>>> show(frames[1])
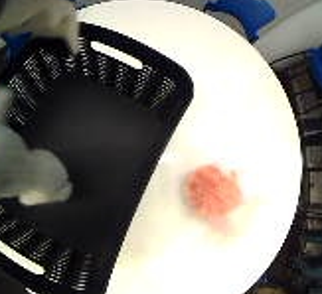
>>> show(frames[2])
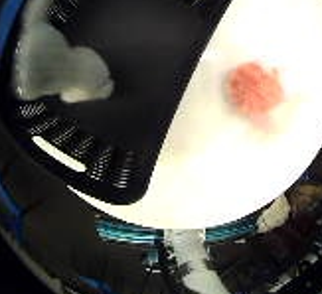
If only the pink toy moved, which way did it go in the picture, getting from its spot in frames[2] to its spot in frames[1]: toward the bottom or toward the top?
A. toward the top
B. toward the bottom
B
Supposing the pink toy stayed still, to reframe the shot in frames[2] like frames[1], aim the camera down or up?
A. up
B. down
A
